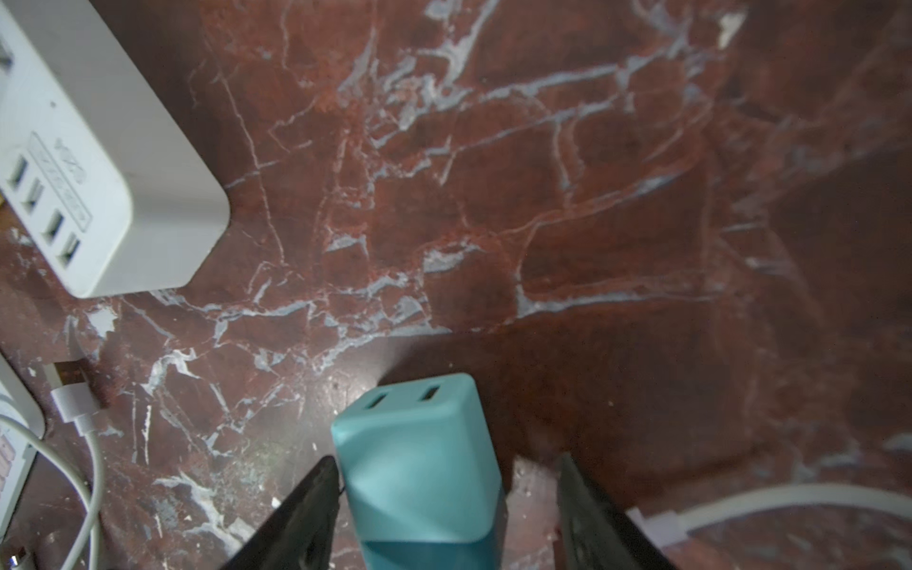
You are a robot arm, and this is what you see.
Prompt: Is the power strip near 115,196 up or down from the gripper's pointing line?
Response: Up

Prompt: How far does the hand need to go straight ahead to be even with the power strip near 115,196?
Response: 0.031m

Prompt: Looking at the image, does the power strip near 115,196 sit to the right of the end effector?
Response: No

